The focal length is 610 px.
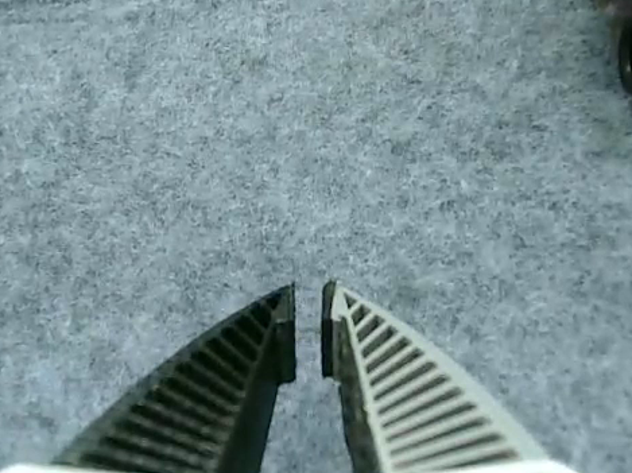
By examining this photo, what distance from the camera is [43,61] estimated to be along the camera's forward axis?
0.517 feet

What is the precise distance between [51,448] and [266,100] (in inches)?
3.77

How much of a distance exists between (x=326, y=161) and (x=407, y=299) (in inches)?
1.48

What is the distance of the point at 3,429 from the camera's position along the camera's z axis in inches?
5.79

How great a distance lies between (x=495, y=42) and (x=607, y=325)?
69 millimetres

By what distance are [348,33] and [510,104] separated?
4.3cm

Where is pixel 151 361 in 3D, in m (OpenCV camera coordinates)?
(-0.038, 0.029, 0.145)

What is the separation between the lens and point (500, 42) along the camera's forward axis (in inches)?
5.64

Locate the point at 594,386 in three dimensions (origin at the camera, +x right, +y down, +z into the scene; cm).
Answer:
(5.9, 3.2, 13.2)

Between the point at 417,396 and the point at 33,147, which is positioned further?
the point at 33,147

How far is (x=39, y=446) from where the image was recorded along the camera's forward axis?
14.5 centimetres

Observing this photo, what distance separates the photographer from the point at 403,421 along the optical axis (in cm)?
9.1

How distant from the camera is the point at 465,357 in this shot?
0.136 metres

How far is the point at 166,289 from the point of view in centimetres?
14.7

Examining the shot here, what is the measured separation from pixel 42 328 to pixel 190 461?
81mm

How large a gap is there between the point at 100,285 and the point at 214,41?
0.219 feet

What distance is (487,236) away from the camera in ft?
0.455

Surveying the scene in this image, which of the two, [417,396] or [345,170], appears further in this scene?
[345,170]

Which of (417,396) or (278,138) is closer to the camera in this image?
(417,396)

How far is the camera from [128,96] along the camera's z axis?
0.154m

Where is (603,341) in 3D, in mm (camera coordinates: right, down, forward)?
(61, 22, 133)
